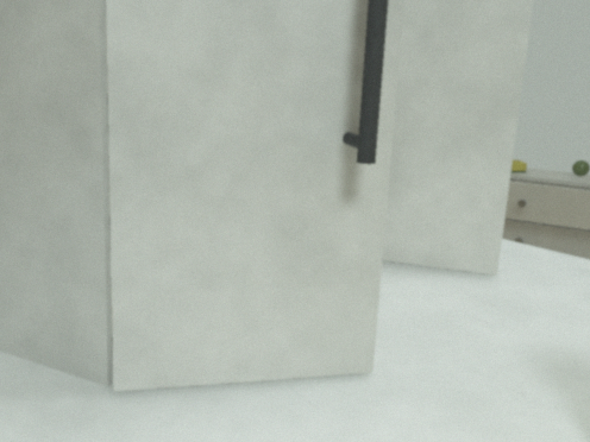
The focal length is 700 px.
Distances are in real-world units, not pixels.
(1) Tell me the distance between the point at x=471, y=25 and the point at x=419, y=141.
Solution: It's about 116 mm.
(2) Say the depth of the point at x=341, y=163.
Solution: Depth: 434 mm.
(3) Report the depth value at the point at x=108, y=238.
Solution: Approximately 419 mm.
(4) Depth to the point at x=419, y=141, please.
Solution: 696 mm or so.
